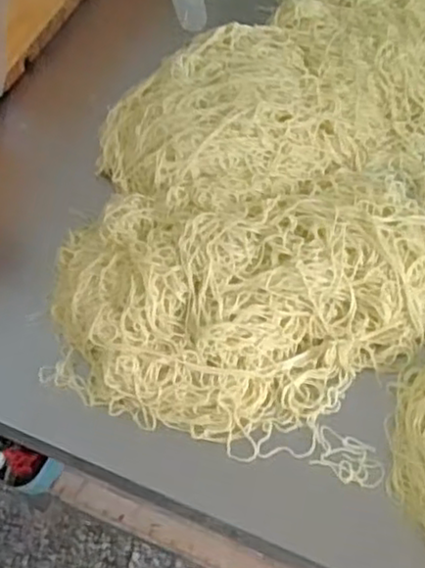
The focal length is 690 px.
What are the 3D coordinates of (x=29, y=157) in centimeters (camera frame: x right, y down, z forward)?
(-23.5, -16.2, 92.8)

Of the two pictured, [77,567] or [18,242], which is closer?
[18,242]

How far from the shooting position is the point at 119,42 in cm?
100.8

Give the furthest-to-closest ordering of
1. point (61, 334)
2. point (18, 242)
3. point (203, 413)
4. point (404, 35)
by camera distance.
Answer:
point (18, 242) → point (404, 35) → point (61, 334) → point (203, 413)

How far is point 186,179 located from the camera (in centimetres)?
75.0

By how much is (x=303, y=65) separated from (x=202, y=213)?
251mm

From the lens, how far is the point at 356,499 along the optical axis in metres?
0.866

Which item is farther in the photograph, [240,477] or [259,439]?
[240,477]

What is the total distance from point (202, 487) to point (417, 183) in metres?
0.456

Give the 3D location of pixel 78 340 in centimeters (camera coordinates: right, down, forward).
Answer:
(-13.2, 5.6, 69.3)

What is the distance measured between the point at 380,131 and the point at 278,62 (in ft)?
0.471

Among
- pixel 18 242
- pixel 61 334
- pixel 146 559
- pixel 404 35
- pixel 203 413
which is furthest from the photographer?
pixel 146 559

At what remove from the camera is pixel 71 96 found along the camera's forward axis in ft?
3.134

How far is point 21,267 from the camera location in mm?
949

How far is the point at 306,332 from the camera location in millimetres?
667

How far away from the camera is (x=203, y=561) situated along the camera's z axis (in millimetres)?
976

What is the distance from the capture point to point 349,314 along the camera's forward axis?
26.34 inches

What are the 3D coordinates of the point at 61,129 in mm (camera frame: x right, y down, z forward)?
(-198, -201, 948)

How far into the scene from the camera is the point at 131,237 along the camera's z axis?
28.47 inches

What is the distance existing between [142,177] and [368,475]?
39.3cm

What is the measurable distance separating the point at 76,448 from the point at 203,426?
1.002 feet

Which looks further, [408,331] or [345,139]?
[345,139]

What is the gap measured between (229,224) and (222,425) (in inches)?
7.85
